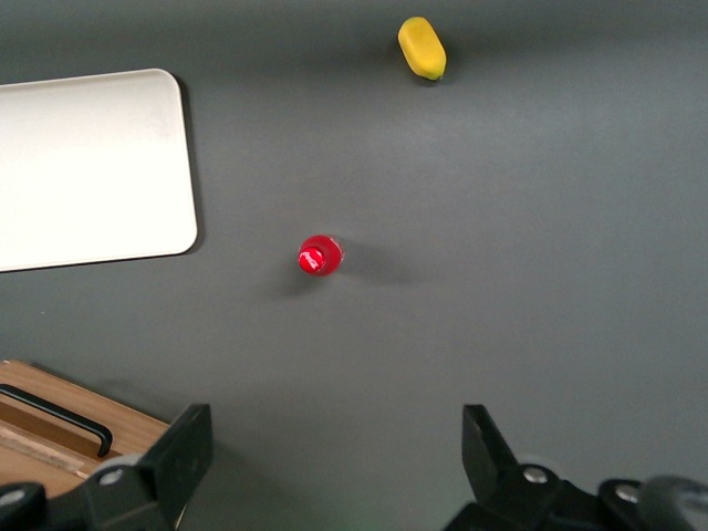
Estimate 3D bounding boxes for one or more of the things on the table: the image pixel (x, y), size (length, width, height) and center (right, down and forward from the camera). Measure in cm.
red bottle: [320, 254]; [4.5, 4.5, 16.3]; [-3.8, -1.6, 55.6] cm
yellow mango: [424, 52]; [8.1, 4.9, 4.3]; [9.5, -29.7, 59.4] cm

